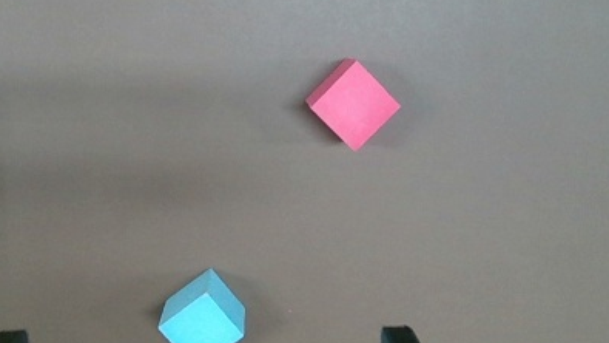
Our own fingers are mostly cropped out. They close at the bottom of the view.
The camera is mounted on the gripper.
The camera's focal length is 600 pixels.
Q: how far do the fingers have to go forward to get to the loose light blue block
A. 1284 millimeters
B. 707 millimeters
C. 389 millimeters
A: C.
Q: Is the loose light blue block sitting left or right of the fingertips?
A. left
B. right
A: A.
